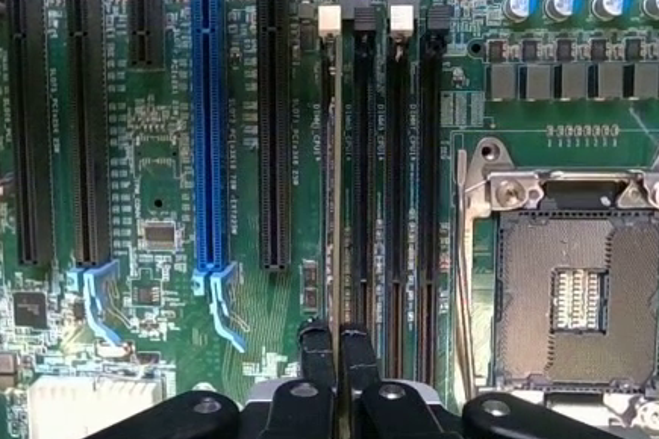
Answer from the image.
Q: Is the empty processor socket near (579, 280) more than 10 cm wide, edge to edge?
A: no
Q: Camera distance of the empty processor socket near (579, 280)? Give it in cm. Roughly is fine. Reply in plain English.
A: The empty processor socket near (579, 280) has a depth from the camera of 19 cm.
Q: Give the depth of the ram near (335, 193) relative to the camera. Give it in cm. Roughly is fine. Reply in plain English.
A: The ram near (335, 193) lies at roughly 19 cm from the camera.
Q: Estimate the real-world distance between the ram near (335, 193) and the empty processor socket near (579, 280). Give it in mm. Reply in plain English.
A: Measured point to point, the ram near (335, 193) and the empty processor socket near (579, 280) are 81 mm apart.
